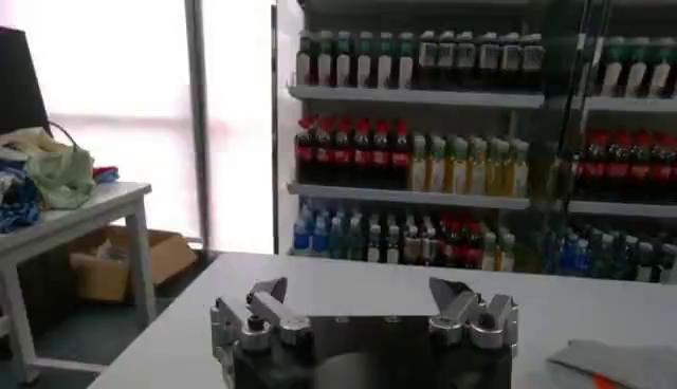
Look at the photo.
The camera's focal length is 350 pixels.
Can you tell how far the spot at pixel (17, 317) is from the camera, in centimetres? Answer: 119.9
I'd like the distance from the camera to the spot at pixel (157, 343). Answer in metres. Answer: 0.364
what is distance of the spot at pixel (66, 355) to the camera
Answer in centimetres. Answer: 140.5
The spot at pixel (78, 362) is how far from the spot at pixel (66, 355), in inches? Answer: 3.3
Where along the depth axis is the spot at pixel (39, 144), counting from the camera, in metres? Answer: 0.870
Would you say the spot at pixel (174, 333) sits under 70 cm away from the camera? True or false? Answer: True
